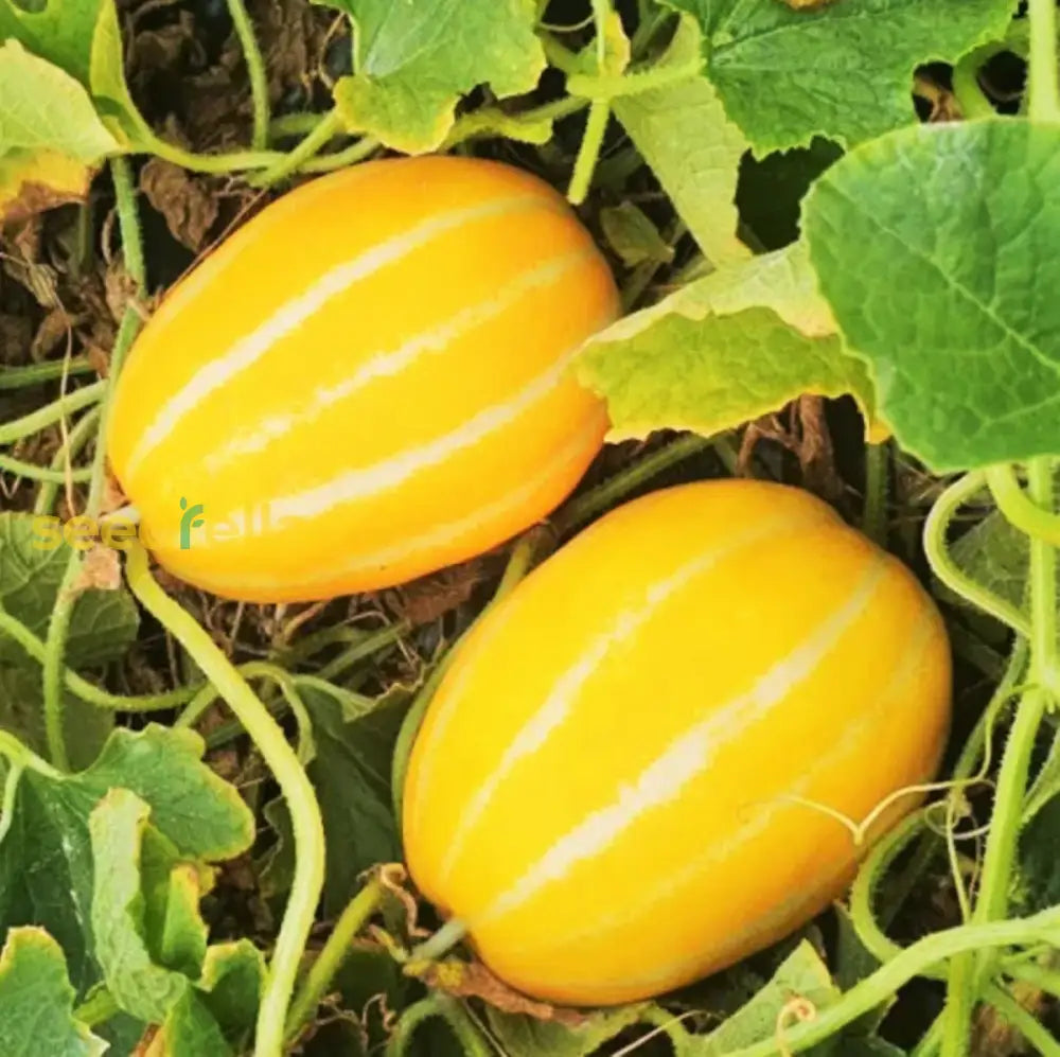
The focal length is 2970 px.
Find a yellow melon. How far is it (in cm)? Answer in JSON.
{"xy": [674, 740], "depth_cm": 71.4}
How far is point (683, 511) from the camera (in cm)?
74.7
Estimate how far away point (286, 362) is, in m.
0.723
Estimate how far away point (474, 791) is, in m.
0.733
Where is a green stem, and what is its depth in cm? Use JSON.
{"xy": [96, 475], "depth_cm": 76.9}
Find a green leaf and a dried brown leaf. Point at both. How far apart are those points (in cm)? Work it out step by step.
Green leaf: at (722, 352), depth ≈ 69.1 cm
Dried brown leaf: at (180, 200), depth ≈ 79.3 cm
Gap in the image plane ≈ 14.6 cm
Depth gap = 79.3 − 69.1 = 10.2 cm
Distance = √(gap in the image plane² + depth gap²) = √(14.6² + 10.2²) = 17.8 cm
